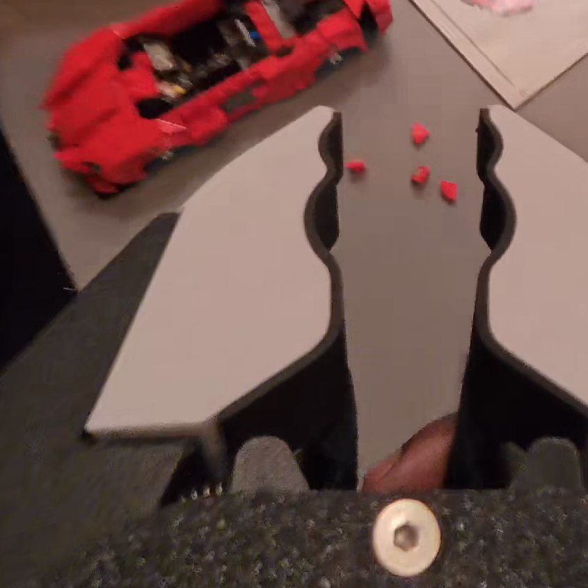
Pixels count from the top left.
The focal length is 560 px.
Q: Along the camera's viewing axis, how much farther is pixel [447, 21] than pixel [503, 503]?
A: 0.183 m
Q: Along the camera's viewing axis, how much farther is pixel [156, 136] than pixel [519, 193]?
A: 0.156 m
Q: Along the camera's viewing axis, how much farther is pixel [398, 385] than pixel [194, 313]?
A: 0.153 m
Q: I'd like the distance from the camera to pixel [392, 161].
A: 0.243 m
